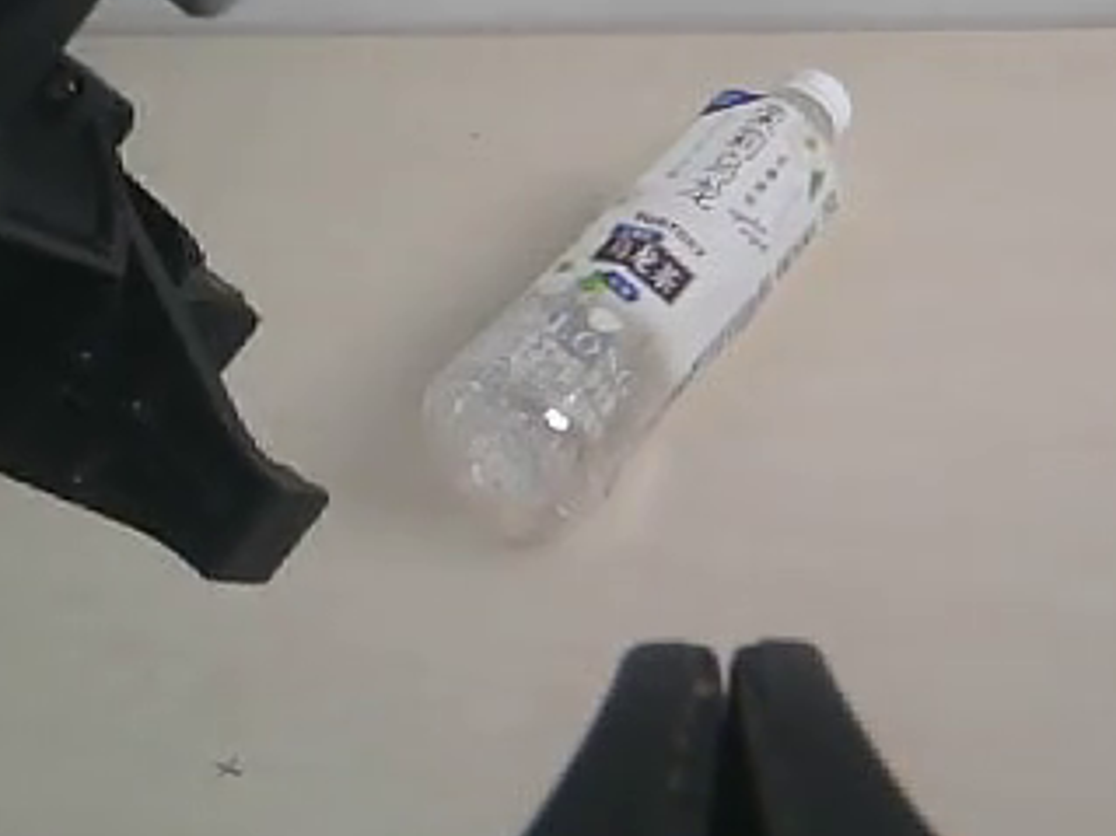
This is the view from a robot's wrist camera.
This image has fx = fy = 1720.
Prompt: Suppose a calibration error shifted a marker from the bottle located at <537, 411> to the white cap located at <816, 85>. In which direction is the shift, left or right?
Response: right

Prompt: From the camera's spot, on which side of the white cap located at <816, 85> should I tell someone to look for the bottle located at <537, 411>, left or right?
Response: left

